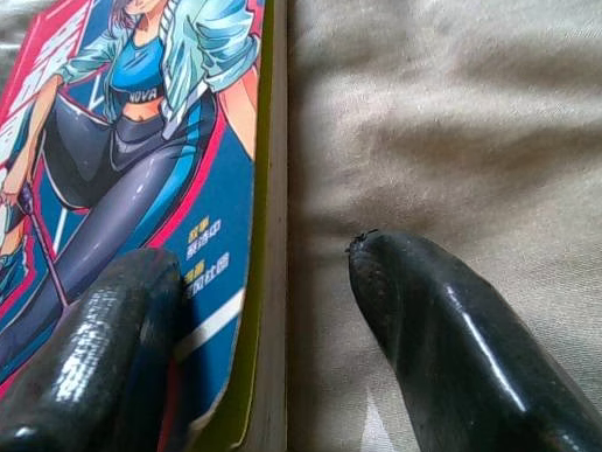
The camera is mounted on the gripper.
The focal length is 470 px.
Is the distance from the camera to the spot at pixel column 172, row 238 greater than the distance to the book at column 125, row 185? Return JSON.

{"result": false}

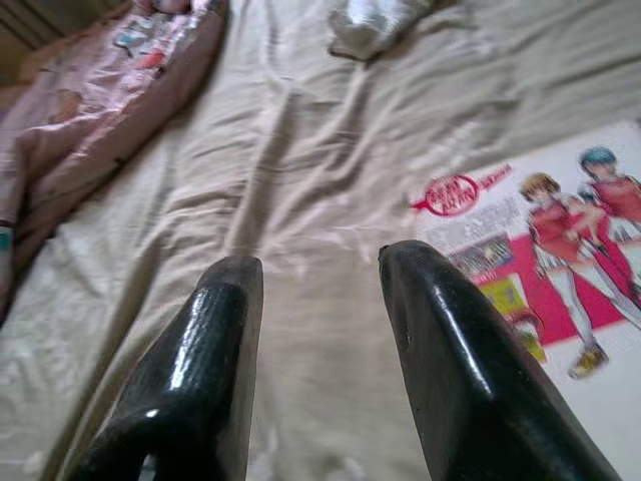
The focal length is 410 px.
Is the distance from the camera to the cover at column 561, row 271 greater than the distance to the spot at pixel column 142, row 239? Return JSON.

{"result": false}

